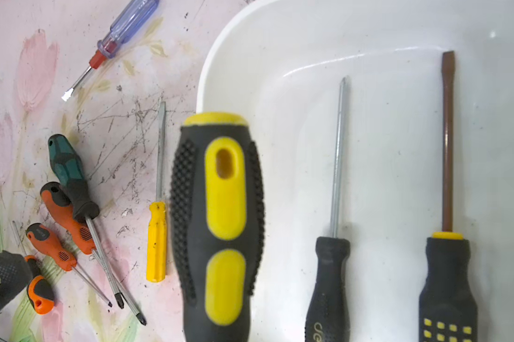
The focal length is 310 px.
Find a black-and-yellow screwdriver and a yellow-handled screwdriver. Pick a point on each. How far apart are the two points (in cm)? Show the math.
Black-and-yellow screwdriver: at (449, 312), depth ≈ 16.0 cm
Yellow-handled screwdriver: at (157, 231), depth ≈ 28.9 cm
Gap in the image plane ≈ 17.4 cm
Depth gap = 28.9 - 16.0 = 12.9 cm
Distance = √(gap in the image plane² + depth gap²) = √(17.4² + 12.9²) = 21.7 cm
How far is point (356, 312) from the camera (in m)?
0.20
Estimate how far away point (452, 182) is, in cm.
17.5
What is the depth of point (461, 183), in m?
0.18
